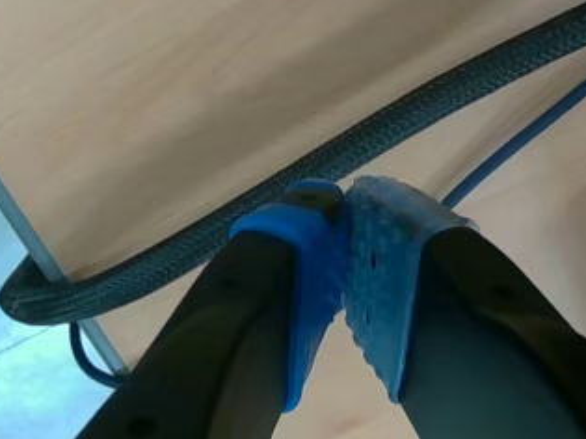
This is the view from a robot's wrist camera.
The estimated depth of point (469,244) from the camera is 4.1in.
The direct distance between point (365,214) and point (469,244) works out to 0.9in.
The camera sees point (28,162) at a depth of 10.6in.
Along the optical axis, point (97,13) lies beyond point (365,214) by 5.0in.
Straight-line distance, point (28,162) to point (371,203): 7.2in.
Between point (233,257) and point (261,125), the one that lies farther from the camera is point (261,125).
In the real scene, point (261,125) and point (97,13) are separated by 2.8in, point to point.
